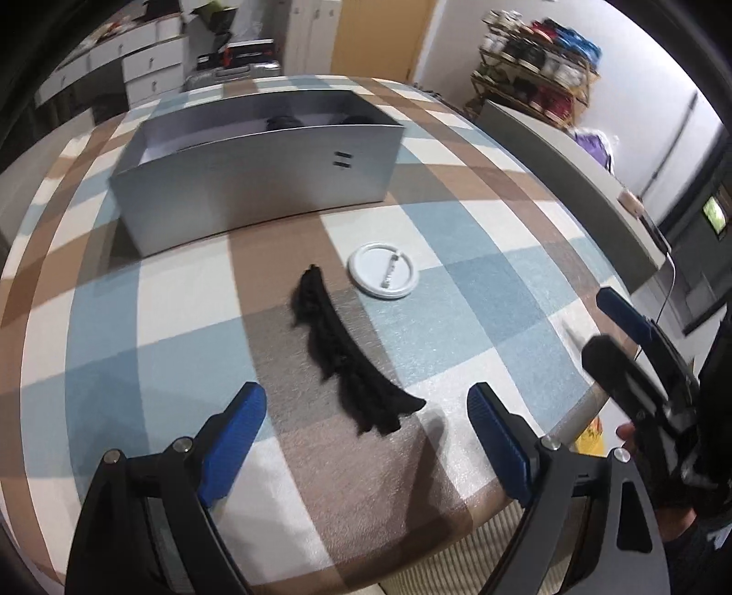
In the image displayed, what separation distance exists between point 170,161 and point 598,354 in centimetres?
21.3

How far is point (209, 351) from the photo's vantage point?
121 millimetres

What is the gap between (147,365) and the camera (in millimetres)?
109

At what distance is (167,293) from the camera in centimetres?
13.1

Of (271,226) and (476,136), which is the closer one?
(271,226)

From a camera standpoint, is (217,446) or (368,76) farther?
(368,76)

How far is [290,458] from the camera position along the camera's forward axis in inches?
4.14

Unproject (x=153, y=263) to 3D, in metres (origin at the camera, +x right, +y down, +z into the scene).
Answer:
(-0.135, -0.031, 0.138)

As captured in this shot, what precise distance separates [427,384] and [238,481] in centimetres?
10.1

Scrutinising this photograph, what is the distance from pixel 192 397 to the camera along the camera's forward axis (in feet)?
0.35

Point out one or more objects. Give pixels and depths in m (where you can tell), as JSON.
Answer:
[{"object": "white round dish", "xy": [383, 271], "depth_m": 0.163}, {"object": "open silver box", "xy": [256, 183], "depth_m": 0.143}, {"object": "long black lace strip", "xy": [341, 355]}, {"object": "checked tablecloth", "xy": [481, 293], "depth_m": 0.175}]

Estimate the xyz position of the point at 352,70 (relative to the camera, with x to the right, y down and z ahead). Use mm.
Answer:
(-110, -1867, 1572)

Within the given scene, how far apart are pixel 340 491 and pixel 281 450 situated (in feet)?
0.10

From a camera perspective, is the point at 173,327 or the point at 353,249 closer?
the point at 173,327

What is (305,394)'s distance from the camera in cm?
12.1

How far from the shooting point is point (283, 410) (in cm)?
11.6

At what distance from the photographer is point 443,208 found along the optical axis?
0.712 feet

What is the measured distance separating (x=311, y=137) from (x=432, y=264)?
0.11m
